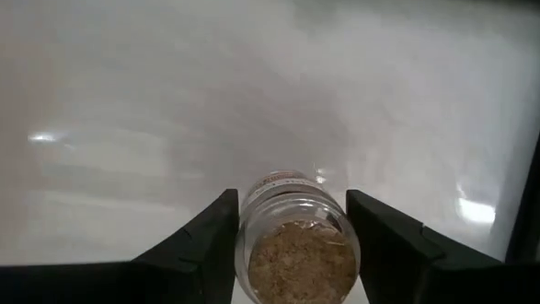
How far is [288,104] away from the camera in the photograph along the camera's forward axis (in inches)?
6.38

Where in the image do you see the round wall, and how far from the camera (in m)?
(249, 226), 0.092 m

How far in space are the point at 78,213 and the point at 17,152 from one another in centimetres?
4.3

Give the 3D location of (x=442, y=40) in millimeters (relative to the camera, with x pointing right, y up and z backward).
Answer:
(95, 62, -164)

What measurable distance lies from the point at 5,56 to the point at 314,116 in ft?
0.525

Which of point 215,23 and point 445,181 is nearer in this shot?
point 215,23

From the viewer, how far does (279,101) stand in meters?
0.161

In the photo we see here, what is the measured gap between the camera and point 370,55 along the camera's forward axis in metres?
0.162

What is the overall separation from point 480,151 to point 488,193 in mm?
27

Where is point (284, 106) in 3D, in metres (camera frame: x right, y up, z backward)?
(0.008, 0.025, -0.162)

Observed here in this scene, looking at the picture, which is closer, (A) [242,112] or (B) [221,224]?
(B) [221,224]

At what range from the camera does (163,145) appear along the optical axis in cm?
15.9

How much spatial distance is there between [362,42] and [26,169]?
0.191 metres

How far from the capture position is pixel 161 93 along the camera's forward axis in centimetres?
15.6

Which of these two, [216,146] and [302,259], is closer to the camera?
[302,259]

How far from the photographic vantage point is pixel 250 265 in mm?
86

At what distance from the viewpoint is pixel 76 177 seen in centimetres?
15.7

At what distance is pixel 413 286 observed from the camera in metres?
0.064
